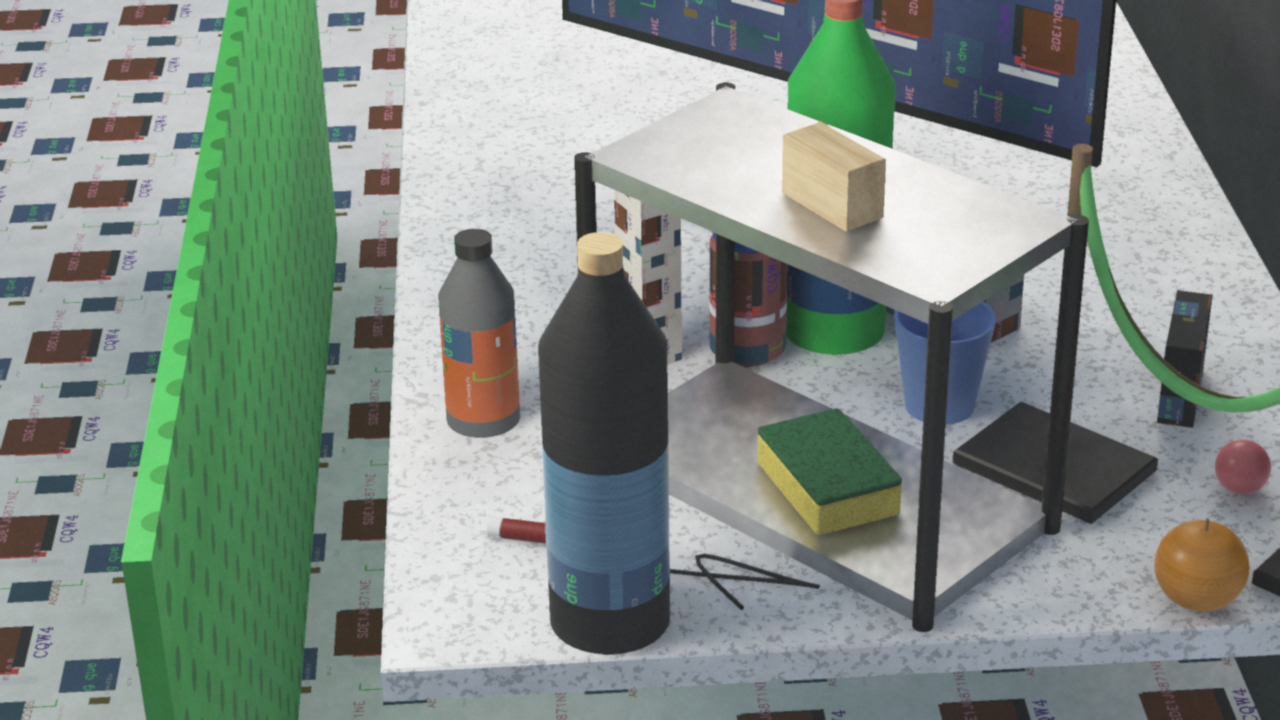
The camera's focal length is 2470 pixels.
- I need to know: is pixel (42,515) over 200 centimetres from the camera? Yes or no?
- Yes.
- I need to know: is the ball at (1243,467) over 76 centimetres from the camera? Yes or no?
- Yes.
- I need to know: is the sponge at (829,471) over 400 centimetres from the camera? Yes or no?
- No.
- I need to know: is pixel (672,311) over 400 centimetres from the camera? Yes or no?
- No.
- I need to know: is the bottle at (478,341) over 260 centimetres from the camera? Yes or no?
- No.
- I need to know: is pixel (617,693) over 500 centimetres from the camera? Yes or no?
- No.
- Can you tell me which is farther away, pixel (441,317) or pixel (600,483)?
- Pixel (441,317).
